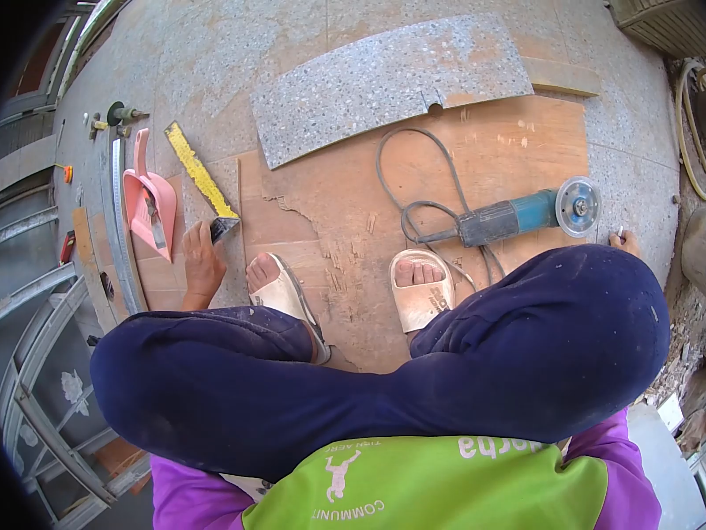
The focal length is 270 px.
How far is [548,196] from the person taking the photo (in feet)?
1.159

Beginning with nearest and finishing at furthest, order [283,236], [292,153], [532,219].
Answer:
[532,219]
[292,153]
[283,236]

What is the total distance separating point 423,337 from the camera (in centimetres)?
42.8

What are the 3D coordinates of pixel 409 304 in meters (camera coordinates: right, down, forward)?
(0.101, 0.070, 0.473)

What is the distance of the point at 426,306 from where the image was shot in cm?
47.1

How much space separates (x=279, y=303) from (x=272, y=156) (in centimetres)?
28.6

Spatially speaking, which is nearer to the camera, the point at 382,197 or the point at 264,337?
the point at 264,337

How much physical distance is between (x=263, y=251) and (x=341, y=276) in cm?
18.3

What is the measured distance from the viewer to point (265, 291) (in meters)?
0.544

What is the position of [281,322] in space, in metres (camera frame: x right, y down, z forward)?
(-0.134, 0.105, 0.481)

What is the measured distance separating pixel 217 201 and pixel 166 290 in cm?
37.0

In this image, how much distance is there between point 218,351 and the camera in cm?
25.1

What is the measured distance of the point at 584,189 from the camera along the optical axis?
316 mm

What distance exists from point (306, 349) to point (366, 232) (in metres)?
0.256

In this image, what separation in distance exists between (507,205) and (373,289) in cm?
30.1

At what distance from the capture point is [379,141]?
43.8 cm

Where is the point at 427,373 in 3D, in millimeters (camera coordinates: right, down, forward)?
(85, 126, 289)

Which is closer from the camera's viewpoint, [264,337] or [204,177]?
[264,337]

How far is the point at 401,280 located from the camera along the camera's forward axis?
0.488m

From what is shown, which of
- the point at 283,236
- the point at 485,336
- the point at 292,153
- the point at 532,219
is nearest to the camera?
the point at 485,336

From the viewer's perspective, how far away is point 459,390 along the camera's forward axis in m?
0.216

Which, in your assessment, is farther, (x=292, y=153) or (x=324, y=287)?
(x=324, y=287)

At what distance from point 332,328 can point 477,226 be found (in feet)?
1.191
